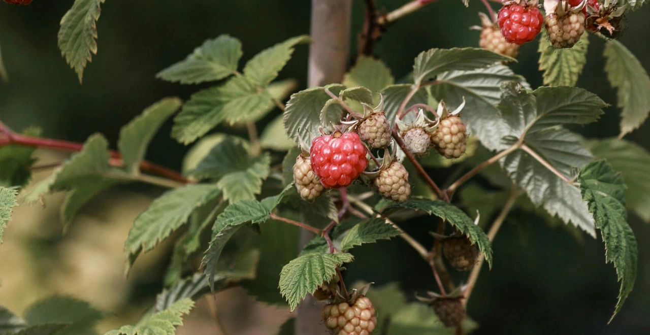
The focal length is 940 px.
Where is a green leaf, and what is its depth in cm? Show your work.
Location: (612, 223)
Opposite edges: (596, 162), (622, 306)
Size in pixels = sqrt((622 - 596)**2 + (306 - 162)**2) = 146 px
Actual size ~ 4.9 cm
Depth = focal length * actual size / size in pixels = 940 * 4.9 / 146 = 31.5 cm
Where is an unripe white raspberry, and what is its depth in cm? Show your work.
Location: (306, 179)
Opposite edges: (298, 156), (313, 199)
Size in pixels = sqrt((313 - 298)**2 + (199 - 156)**2) = 46 px
Actual size ~ 1.5 cm
Depth = focal length * actual size / size in pixels = 940 * 1.5 / 46 = 30.7 cm
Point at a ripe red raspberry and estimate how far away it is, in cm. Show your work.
Location: (338, 158)
Opposite edges: (316, 174), (362, 142)
Size in pixels = sqrt((362 - 316)**2 + (174 - 142)**2) = 56 px
Actual size ~ 1.7 cm
Depth = focal length * actual size / size in pixels = 940 * 1.7 / 56 = 28.5 cm
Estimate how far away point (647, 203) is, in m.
0.44
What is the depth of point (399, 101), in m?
0.35
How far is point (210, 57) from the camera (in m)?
0.41
